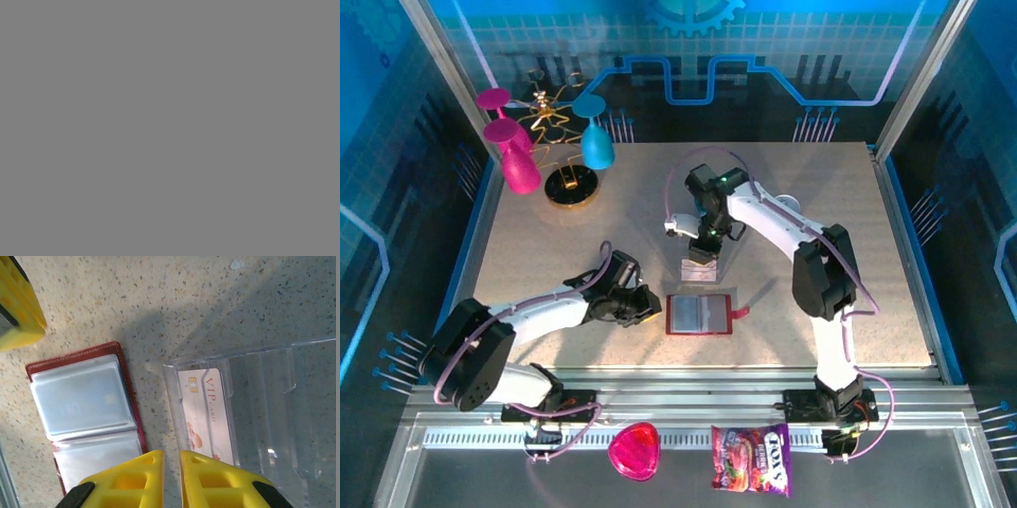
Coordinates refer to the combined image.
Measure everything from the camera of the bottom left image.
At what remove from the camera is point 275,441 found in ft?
0.564

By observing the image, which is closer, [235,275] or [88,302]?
[235,275]

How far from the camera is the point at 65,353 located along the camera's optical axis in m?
0.198

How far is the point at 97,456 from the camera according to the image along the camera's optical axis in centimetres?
20.0

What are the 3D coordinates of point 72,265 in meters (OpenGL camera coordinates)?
(-0.087, 0.107, -0.183)

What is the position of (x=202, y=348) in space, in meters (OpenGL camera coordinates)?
(0.028, 0.030, -0.172)

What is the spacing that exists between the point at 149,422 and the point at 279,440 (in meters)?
0.113

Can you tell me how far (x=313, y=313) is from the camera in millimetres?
152

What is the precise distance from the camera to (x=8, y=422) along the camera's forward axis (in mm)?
226

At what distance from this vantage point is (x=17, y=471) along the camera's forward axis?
0.236 metres

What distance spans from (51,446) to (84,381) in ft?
0.308

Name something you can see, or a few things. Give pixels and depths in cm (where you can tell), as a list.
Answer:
- clear plastic tray (273, 414)
- pinkish-white credit card (207, 414): 14.7 cm
- holder (84, 403): 18.9 cm

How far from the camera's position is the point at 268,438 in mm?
173

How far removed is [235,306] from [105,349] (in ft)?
0.374

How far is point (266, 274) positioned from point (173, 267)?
7.2 centimetres

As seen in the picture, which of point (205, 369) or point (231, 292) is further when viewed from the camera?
point (231, 292)

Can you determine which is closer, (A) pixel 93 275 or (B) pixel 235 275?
(B) pixel 235 275

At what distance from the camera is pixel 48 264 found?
188mm
